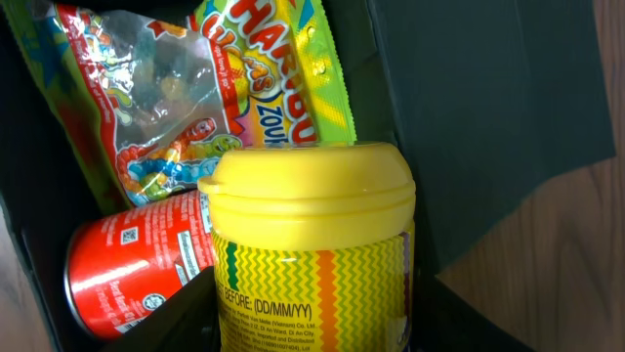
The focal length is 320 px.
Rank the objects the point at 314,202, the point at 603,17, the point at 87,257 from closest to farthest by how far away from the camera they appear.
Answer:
the point at 314,202
the point at 87,257
the point at 603,17

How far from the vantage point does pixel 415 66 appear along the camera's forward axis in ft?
0.575

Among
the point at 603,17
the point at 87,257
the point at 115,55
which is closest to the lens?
the point at 87,257

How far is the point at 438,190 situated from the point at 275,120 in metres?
0.103

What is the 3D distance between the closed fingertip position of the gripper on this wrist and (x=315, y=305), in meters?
0.029

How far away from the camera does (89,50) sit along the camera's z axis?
17.1 centimetres

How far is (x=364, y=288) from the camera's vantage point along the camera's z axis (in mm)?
68

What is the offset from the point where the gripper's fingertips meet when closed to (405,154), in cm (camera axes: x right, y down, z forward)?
(4.9, -4.5, 6.7)

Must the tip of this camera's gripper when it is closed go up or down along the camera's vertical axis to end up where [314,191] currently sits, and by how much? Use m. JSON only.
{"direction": "up", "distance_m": 0.031}

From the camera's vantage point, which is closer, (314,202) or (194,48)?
(314,202)

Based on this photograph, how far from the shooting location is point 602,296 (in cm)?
29.2

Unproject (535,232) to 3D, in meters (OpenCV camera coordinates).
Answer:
(0.198, 0.050, 0.275)

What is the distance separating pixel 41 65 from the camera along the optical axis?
0.168 m

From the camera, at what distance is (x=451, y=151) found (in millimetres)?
194

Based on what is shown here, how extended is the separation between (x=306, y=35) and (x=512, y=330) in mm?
299

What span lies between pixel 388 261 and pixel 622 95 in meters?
0.351

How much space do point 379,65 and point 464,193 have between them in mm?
100

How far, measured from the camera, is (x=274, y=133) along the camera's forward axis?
199mm

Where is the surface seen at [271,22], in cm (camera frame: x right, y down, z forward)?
(-2.3, -9.1, 18.9)

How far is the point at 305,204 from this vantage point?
6.4 centimetres

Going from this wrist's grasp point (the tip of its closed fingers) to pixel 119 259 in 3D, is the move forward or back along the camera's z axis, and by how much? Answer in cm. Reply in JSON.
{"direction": "forward", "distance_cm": 5.7}

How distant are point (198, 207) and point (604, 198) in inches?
13.76

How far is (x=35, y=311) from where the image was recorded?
0.207 m

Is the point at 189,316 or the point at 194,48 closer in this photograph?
the point at 189,316

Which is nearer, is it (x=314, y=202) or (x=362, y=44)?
(x=314, y=202)

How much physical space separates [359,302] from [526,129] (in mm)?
270

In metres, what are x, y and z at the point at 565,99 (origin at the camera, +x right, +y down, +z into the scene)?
(0.222, -0.065, 0.272)
